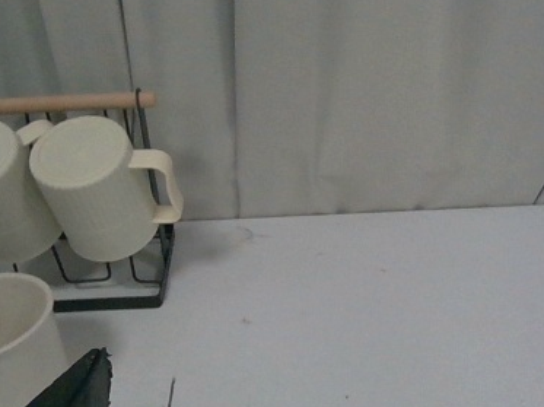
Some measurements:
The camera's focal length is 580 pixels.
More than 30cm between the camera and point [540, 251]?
Yep.
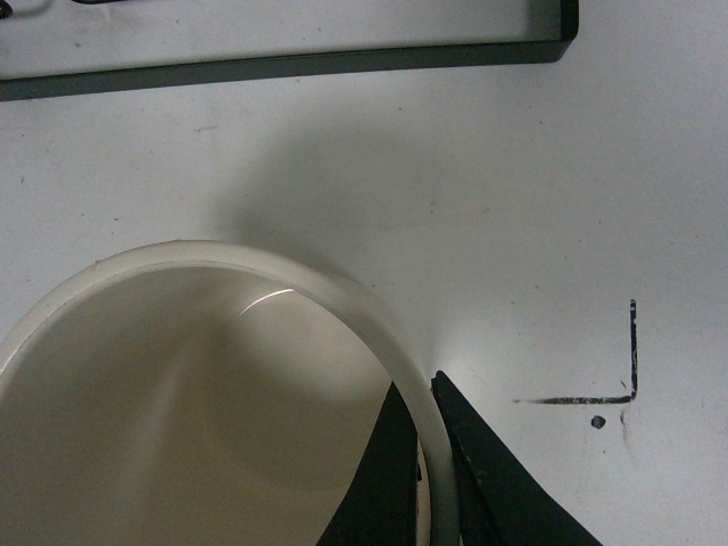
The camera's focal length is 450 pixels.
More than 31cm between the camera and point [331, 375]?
Nope.
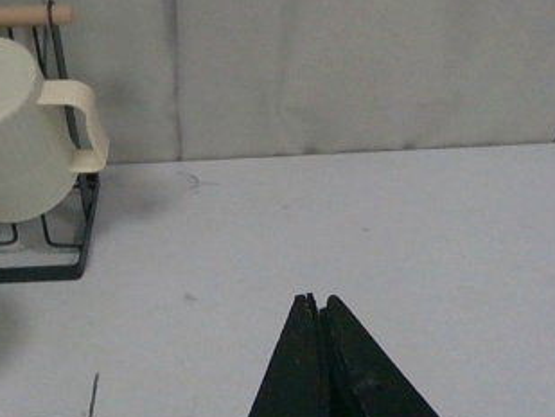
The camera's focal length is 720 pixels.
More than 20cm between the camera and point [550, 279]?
Yep.
